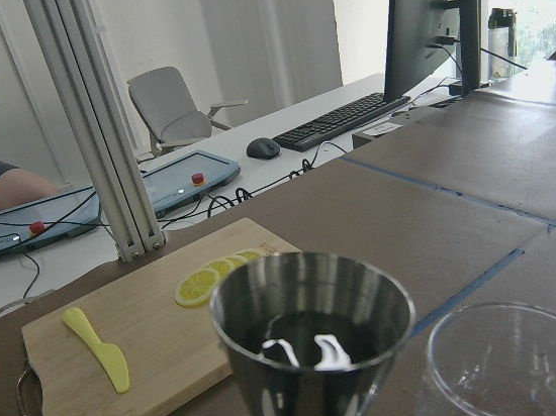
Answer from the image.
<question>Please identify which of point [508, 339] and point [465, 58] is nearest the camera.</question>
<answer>point [508, 339]</answer>
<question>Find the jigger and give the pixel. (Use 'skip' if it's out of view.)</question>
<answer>[311, 334]</answer>
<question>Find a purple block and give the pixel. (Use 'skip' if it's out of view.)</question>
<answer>skip</answer>
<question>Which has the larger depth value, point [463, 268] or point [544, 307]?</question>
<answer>point [463, 268]</answer>
